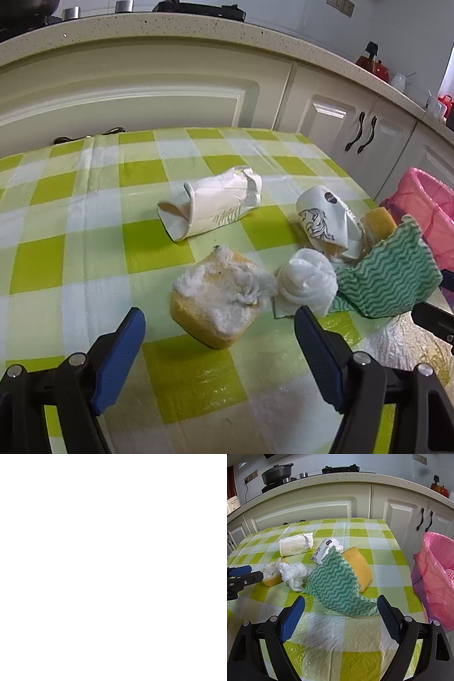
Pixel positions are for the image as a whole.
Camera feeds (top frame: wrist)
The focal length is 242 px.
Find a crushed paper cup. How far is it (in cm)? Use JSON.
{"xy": [212, 208], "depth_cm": 20.0}
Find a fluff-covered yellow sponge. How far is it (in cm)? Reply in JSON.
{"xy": [222, 301], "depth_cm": 14.9}
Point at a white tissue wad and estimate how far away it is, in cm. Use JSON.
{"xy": [308, 283], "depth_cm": 15.5}
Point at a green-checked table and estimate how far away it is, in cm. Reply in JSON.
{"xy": [26, 265], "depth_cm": 16.4}
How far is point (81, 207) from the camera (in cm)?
21.9
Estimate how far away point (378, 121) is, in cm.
52.6
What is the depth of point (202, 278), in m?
0.160
